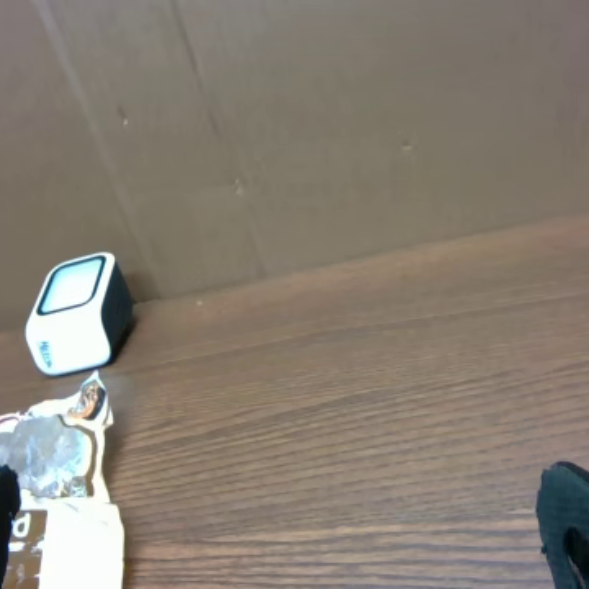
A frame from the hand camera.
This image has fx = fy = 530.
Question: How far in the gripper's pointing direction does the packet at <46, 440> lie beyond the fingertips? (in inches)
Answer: about 9.6 inches

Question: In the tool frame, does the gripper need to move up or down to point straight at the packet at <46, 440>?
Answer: down

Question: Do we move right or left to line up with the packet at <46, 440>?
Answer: left

